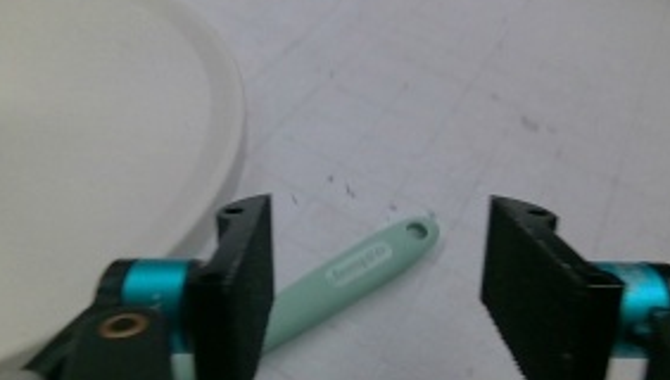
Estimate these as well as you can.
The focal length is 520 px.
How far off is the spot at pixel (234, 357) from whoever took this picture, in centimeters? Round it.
7
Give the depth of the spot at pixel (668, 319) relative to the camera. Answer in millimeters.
68
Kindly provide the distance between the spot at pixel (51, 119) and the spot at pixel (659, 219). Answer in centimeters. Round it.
23
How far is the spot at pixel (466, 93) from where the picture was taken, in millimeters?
238
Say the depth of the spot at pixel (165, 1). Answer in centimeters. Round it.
24
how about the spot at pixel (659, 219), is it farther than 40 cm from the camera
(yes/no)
No
